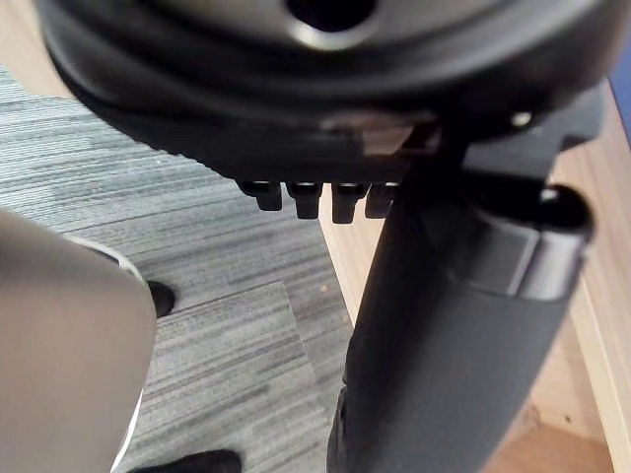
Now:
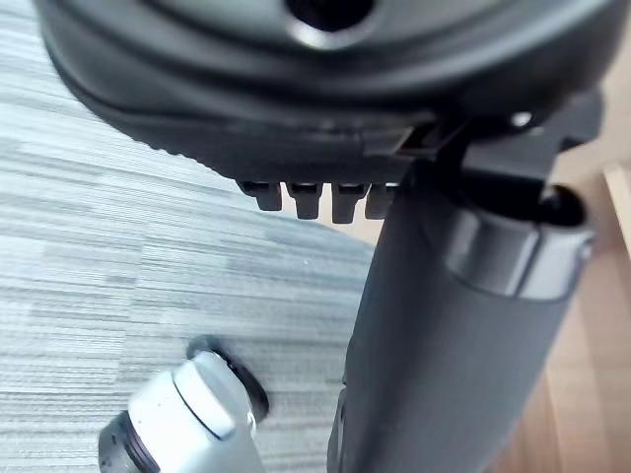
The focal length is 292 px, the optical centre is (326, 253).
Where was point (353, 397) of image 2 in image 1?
on the gripper
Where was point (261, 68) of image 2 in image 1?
moved
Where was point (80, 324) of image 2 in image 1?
out of view
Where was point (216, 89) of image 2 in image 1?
on the gripper
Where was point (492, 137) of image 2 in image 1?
on the gripper
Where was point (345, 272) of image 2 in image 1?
hidden
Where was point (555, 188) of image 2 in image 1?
on the gripper
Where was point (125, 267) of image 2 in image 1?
out of view
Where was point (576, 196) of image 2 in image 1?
on the gripper
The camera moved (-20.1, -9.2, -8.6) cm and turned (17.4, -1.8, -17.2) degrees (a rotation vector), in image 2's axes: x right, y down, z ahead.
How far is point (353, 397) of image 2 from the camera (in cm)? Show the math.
In image 1: it moves with the camera, so can't triangulate
Depth by eye: about 7.0 cm
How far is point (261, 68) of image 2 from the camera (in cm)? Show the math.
In image 1: it moved, so can't triangulate
Depth by eye: about 3.9 cm
